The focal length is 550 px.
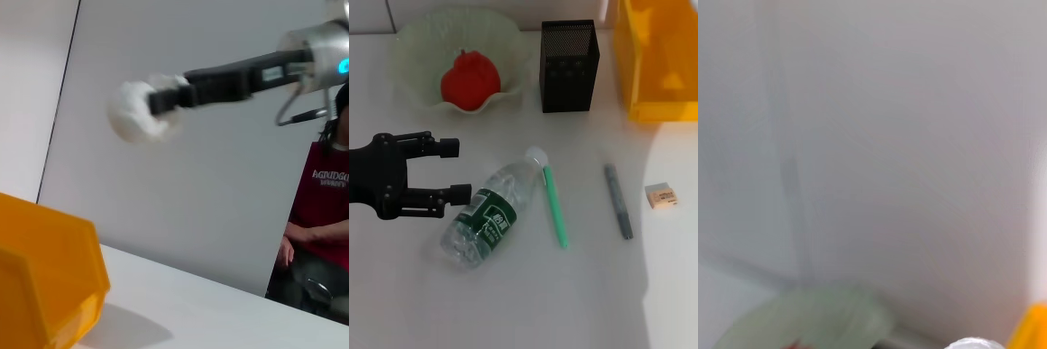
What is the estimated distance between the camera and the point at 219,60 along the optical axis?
0.842 meters

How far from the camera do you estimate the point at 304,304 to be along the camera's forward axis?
2092mm

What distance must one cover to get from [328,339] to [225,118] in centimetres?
35.4

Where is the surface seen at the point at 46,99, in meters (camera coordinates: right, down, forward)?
(-0.194, -0.114, 0.836)

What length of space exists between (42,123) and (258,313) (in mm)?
429

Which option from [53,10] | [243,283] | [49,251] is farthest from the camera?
[243,283]

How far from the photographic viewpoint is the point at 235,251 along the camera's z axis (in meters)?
0.890

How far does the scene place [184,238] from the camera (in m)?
0.895

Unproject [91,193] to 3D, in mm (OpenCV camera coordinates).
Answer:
(-137, 31, 902)

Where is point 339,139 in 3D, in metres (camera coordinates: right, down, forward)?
(0.673, -0.143, 2.263)

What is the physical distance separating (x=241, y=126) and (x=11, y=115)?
344 mm

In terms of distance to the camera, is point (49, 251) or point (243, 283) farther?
point (243, 283)

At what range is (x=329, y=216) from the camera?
7.648 feet

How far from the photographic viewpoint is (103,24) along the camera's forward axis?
854 millimetres

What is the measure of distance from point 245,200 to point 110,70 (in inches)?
11.65

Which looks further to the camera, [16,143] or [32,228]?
[16,143]

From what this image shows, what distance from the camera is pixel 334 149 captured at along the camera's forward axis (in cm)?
230.8

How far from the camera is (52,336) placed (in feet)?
1.456

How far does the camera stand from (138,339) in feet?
2.001

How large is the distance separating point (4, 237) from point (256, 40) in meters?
0.474

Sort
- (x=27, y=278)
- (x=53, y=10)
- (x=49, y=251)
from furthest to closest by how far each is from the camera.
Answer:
(x=53, y=10)
(x=49, y=251)
(x=27, y=278)

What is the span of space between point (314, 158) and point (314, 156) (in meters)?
0.013

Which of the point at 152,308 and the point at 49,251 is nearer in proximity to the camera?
the point at 49,251
